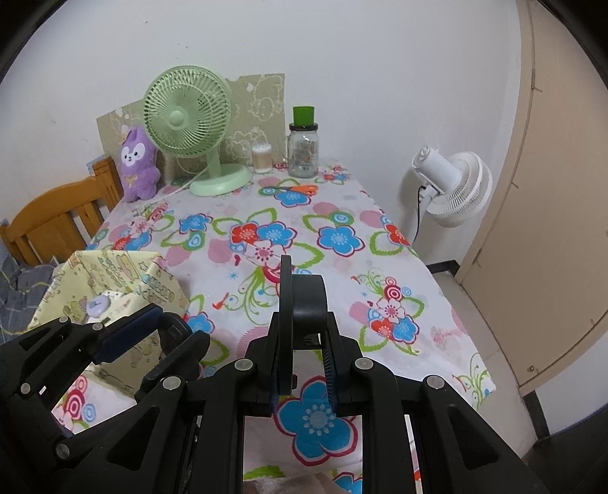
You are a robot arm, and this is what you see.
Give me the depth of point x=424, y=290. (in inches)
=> 12.3in.
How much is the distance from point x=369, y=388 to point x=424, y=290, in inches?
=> 11.5in.
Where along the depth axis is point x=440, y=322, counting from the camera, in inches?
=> 10.6in.
